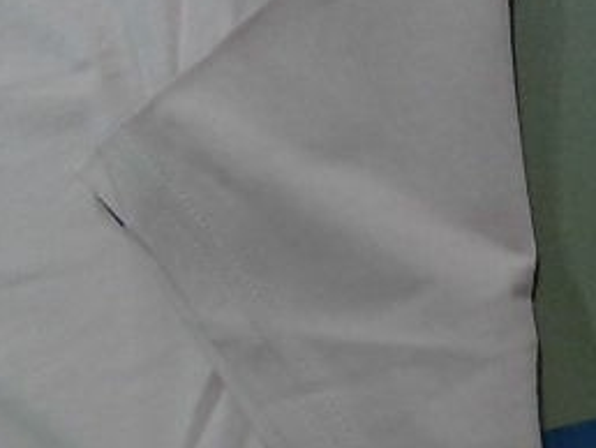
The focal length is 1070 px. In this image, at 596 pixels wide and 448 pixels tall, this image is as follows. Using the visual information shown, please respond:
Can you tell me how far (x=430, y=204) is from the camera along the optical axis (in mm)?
261

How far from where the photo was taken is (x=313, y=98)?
0.278m

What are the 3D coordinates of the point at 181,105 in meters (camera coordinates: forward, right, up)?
(0.295, -0.031, 0.033)

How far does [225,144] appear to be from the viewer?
0.288m

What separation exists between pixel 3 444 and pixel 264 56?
5.13 inches

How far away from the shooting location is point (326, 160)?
0.274 meters

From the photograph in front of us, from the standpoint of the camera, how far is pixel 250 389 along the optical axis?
0.280 m

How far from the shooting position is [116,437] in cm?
29.8

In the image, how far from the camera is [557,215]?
251mm

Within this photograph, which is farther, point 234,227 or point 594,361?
point 234,227

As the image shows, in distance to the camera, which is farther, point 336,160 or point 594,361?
point 336,160

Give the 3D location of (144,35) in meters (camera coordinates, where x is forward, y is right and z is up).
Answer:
(0.308, -0.043, 0.054)

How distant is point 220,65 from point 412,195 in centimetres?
6.7

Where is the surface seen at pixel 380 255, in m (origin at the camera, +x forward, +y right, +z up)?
(0.264, 0.020, -0.008)

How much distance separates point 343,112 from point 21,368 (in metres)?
0.118

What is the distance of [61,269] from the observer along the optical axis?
1.025 feet

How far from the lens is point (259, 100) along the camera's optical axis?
0.285 m

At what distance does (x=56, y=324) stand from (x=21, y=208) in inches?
1.41

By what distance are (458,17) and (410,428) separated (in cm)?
10.0
